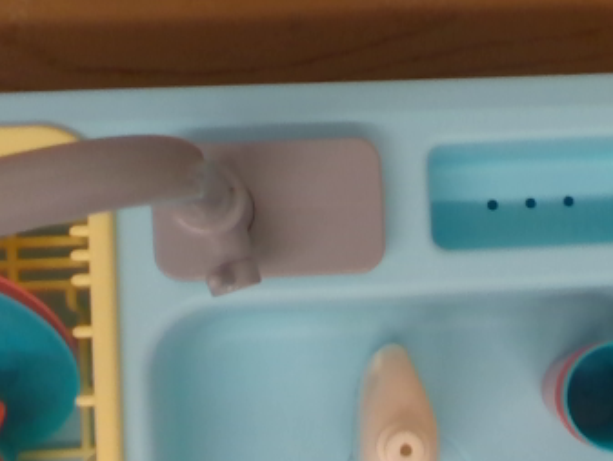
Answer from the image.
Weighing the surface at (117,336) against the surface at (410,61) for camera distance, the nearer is the surface at (117,336).
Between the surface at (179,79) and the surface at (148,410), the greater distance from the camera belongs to the surface at (179,79).
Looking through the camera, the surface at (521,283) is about 0.415 metres away.
